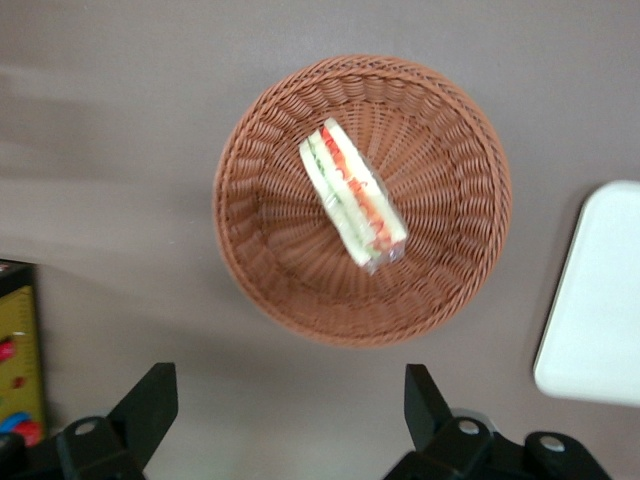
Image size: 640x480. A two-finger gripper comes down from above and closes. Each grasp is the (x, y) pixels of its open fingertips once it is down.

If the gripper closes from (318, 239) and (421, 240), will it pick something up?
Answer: Yes

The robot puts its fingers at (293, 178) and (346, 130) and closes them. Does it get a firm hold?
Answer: No

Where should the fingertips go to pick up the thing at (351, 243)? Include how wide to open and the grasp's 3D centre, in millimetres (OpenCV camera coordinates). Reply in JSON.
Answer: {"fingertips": [[338, 242], [392, 193]], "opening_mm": 63, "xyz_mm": [36, -23, 336]}

